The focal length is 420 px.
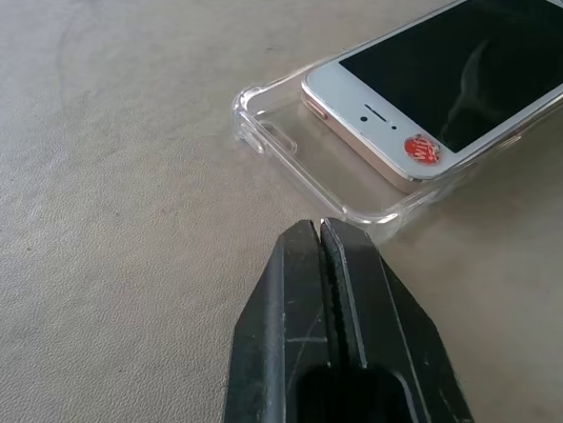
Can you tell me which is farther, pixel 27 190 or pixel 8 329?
pixel 27 190

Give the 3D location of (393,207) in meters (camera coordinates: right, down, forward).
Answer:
(0.031, -0.001, 0.116)

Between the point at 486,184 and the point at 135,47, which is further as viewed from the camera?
the point at 135,47

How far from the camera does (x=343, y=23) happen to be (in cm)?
17.2

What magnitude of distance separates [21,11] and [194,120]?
0.373 ft

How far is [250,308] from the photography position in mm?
67

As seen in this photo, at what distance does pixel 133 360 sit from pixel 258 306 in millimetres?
42

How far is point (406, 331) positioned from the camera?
6.1 cm

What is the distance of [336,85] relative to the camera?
0.418 feet

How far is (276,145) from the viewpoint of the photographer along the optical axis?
123 millimetres

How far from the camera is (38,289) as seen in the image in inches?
4.04

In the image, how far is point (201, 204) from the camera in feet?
0.390

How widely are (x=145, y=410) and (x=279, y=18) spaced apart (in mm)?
155

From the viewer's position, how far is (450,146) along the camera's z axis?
0.112m

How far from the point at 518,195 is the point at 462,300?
42 mm

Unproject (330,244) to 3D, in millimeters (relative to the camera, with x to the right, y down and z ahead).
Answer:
(9, 6, 78)
